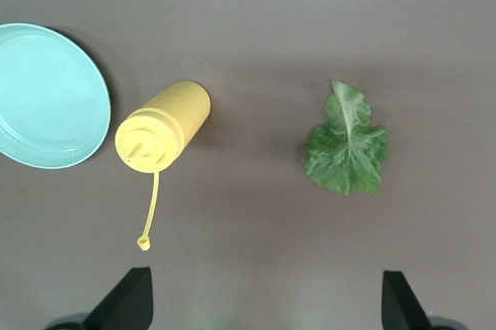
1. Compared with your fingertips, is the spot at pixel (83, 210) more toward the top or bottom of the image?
top
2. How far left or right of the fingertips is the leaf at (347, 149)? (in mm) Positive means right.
84
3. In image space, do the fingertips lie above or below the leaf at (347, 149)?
below
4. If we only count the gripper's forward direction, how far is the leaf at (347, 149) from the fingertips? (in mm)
379
